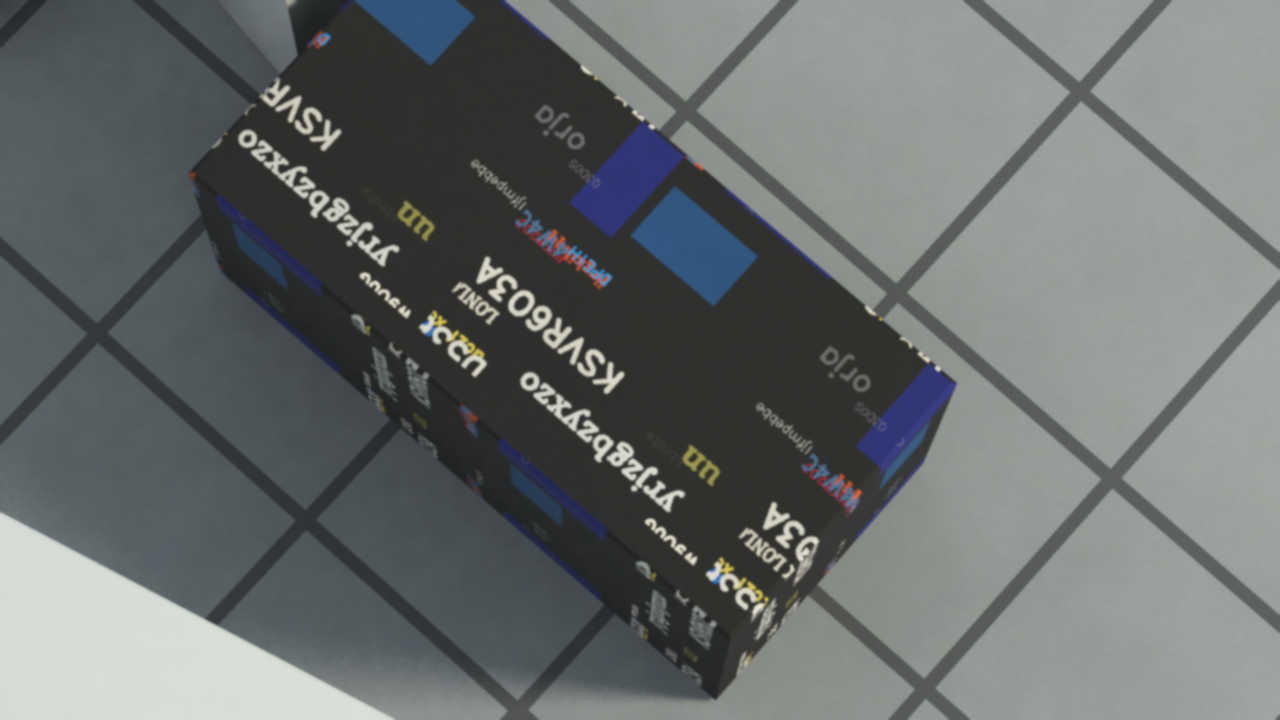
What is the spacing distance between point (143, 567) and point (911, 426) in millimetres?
162

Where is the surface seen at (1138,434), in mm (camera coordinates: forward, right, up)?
(834, 97, -15)

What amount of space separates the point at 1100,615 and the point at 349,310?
16.6cm

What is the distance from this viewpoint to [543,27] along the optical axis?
0.850m

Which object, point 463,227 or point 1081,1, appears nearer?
point 463,227

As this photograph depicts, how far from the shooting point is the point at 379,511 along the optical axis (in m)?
0.828

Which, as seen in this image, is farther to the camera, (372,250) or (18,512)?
(18,512)

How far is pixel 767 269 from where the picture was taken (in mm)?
762

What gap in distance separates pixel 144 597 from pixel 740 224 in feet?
0.720

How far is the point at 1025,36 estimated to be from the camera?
2.792 feet

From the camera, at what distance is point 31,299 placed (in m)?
0.836

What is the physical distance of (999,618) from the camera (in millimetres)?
825

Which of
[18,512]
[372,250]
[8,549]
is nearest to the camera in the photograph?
[8,549]

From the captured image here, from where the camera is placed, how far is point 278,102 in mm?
767

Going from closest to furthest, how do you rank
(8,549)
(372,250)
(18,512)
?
(8,549) < (372,250) < (18,512)

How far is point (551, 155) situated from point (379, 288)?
39 millimetres

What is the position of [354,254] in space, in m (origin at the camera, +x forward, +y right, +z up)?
(0.761, -0.051, 0.019)

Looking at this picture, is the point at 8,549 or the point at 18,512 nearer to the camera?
the point at 8,549

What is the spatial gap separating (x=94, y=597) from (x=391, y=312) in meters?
0.197

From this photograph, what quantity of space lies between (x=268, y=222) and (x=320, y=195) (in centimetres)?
1.0

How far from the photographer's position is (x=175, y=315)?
2.741 ft

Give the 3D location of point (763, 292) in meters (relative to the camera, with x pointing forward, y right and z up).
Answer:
(0.761, 0.022, 0.012)

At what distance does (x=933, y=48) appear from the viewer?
0.850 m
